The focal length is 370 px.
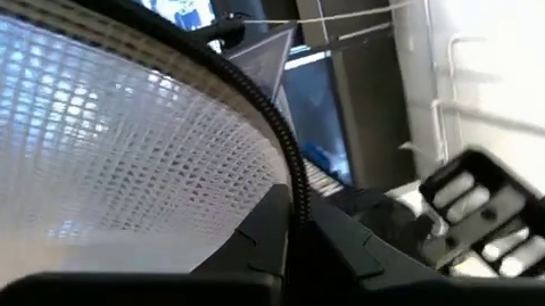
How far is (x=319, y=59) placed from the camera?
3005mm

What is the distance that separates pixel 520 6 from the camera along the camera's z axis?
1.956 metres

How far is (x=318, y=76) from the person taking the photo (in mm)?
3045

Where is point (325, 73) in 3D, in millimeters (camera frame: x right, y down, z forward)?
(436, -658, 3048)

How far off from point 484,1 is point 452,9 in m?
0.238

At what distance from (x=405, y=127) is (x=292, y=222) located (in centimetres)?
335.5

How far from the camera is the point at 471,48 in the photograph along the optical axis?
7.630ft

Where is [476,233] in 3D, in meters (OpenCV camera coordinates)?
(0.088, 0.035, 0.168)

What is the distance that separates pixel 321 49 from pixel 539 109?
1514 mm

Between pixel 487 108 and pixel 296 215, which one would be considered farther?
pixel 487 108

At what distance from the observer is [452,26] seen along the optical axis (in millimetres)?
2400

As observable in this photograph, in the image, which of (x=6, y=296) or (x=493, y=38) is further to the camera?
(x=493, y=38)

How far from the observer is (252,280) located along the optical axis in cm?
3.6

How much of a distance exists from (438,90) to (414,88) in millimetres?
270

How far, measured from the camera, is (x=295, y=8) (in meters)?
2.922

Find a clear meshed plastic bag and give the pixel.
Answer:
[50,146]

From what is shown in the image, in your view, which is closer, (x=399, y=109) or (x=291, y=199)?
(x=291, y=199)

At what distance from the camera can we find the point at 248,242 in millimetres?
69
